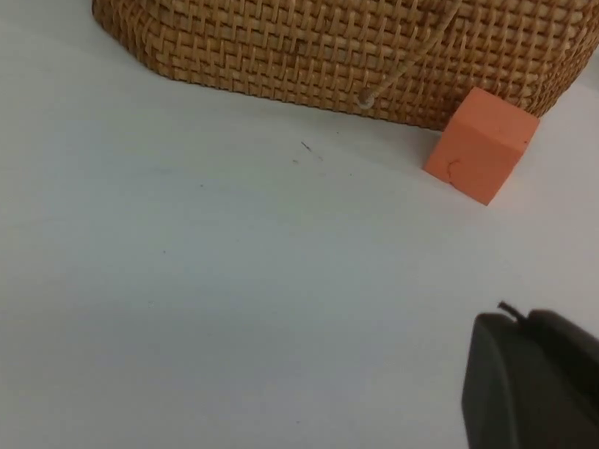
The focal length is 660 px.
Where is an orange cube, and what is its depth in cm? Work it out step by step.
Position in the image: (481, 144)
Opposite edges: (457, 188), (506, 102)
Size in the image = sqrt((506 - 457)^2 + (188 - 102)^2) = 99 px
Real size ≈ 4.6 cm
Depth = focal length * real size / size in the image = 660 * 4.6 / 99 = 30.7 cm
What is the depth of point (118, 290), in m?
0.236
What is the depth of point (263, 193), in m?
0.291
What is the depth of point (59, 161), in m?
0.272
